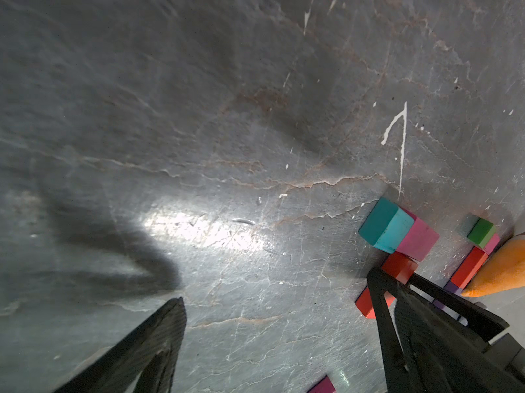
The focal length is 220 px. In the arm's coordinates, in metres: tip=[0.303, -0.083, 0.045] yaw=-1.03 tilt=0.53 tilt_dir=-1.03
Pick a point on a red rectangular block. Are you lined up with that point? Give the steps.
Red rectangular block: at (476, 257)
Where the gripper would land: (261, 263)
Error right in the picture ≈ 0.320 m
Error up in the picture ≈ -0.141 m (measured in the arm's xy plane; from this camera angle, the point appears above the landing spot)
Picture right, in the arm's axes = (cos(yaw), sin(yaw)) = (cos(-1.03), sin(-1.03)) = (0.515, -0.857)
Picture up, in the arm's axes = (-sin(yaw), cos(yaw)) = (0.857, 0.515)
Move = error right × picture right + error up × picture up = 0.320 × (0.515, -0.857) + (-0.141) × (0.857, 0.515) = (0.044, -0.347) m
Goal = tip + move = (0.303, -0.083) + (0.044, -0.347) = (0.347, -0.430) m
Distance to move = √(0.044² + (-0.347)²) = 0.350 m
Lined up (within 0.02 m)? 0.350 ≥ 0.02, so no
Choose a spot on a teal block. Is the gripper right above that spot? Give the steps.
Teal block: at (387, 225)
Where the gripper would land: (261, 263)
Error right in the picture ≈ 0.079 m
Error up in the picture ≈ 0.004 m
Picture right, in the arm's axes = (cos(yaw), sin(yaw)) = (cos(-1.03), sin(-1.03)) = (0.515, -0.857)
Picture up, in the arm's axes = (-sin(yaw), cos(yaw)) = (0.857, 0.515)
Move = error right × picture right + error up × picture up = 0.079 × (0.515, -0.857) + 0.004 × (0.857, 0.515) = (0.044, -0.066) m
Goal = tip + move = (0.303, -0.083) + (0.044, -0.066) = (0.347, -0.149) m
Distance to move = √(0.044² + (-0.066)²) = 0.079 m
Lined up (within 0.02 m)? 0.079 ≥ 0.02, so no
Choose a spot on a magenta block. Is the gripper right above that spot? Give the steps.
Magenta block: at (419, 240)
Where the gripper would land: (261, 263)
Error right in the picture ≈ 0.127 m
Error up in the picture ≈ -0.027 m (measured in the arm's xy plane; from this camera angle, the point appears above the landing spot)
Picture right, in the arm's axes = (cos(yaw), sin(yaw)) = (cos(-1.03), sin(-1.03)) = (0.515, -0.857)
Picture up, in the arm's axes = (-sin(yaw), cos(yaw)) = (0.857, 0.515)
Move = error right × picture right + error up × picture up = 0.127 × (0.515, -0.857) + (-0.027) × (0.857, 0.515) = (0.042, -0.123) m
Goal = tip + move = (0.303, -0.083) + (0.042, -0.123) = (0.345, -0.206) m
Distance to move = √(0.042² + (-0.123)²) = 0.130 m
Lined up (within 0.02 m)? 0.130 ≥ 0.02, so no
